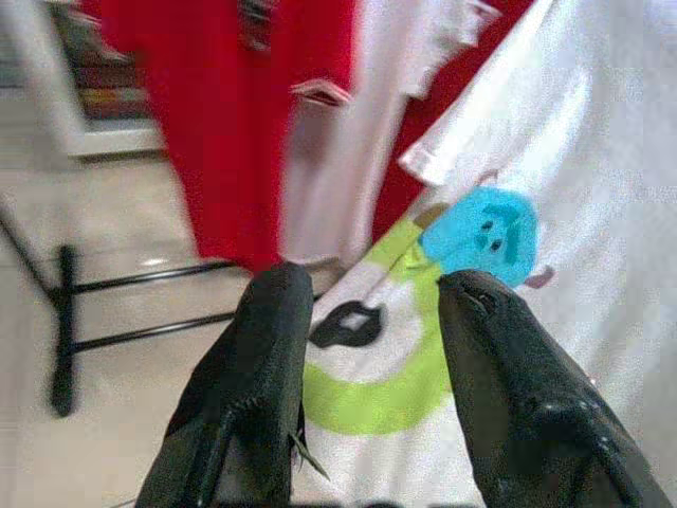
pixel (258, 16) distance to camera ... 494 millimetres
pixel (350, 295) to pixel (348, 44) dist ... 268 millimetres
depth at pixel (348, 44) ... 452 millimetres
